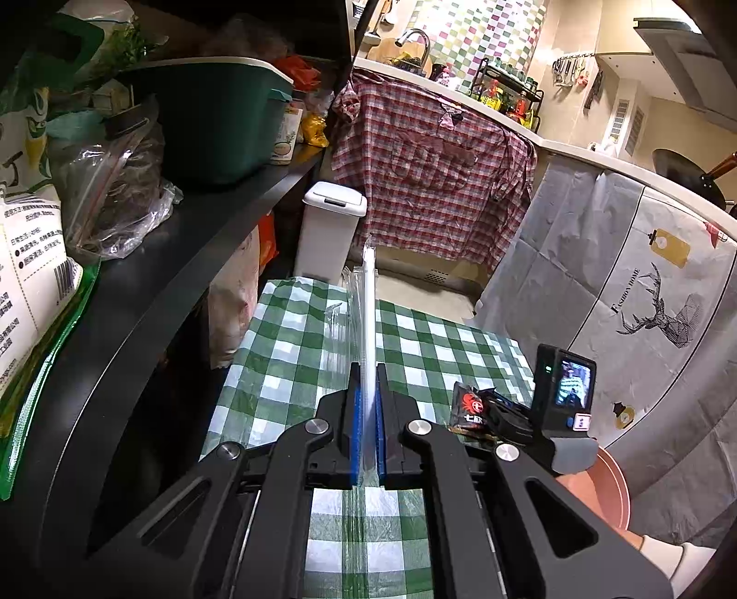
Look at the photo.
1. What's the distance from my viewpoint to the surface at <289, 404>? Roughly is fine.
11in
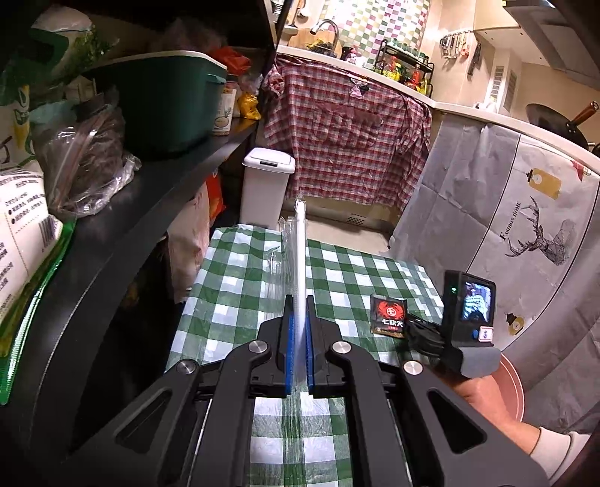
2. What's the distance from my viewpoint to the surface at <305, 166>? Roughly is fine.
40in
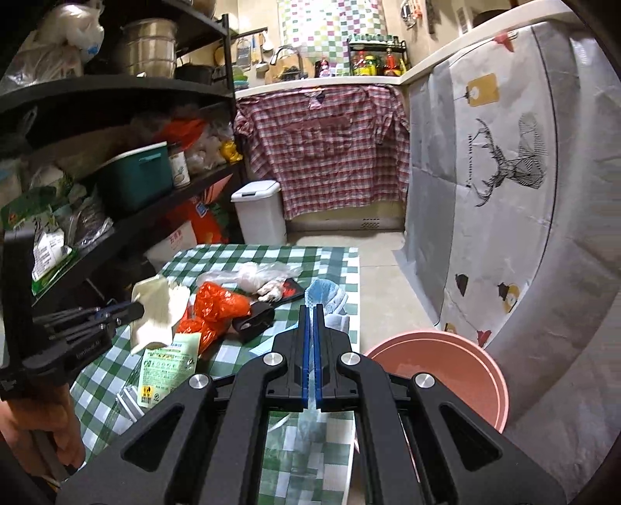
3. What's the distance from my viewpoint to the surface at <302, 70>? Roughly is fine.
48in
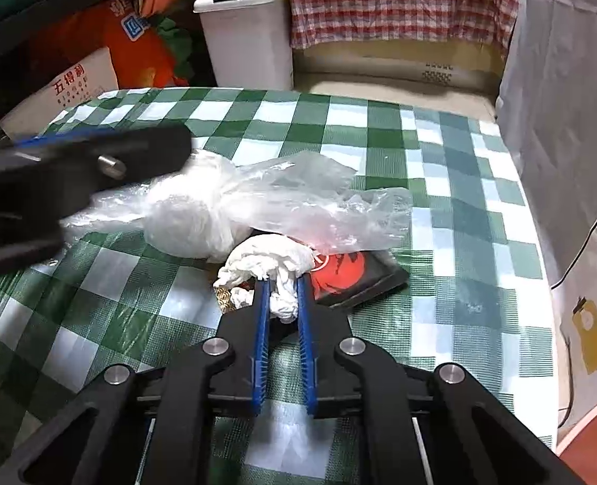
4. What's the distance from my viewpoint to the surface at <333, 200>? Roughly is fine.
6in
